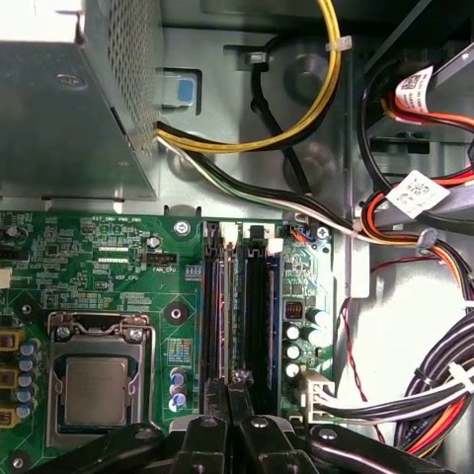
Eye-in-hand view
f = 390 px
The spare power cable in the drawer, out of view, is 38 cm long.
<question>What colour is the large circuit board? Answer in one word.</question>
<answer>Green</answer>
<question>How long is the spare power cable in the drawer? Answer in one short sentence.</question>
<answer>The spare power cable is 38 cm long.</answer>
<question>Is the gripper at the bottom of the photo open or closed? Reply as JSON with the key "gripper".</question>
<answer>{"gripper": "closed"}</answer>
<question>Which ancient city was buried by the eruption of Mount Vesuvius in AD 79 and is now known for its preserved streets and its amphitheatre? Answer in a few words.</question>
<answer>The Roman city of Pompeii</answer>
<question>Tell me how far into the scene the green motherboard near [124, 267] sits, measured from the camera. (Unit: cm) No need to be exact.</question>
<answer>I'd say 20 cm.</answer>
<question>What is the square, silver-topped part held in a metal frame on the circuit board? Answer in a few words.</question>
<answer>A computer processor (CPU)</answer>
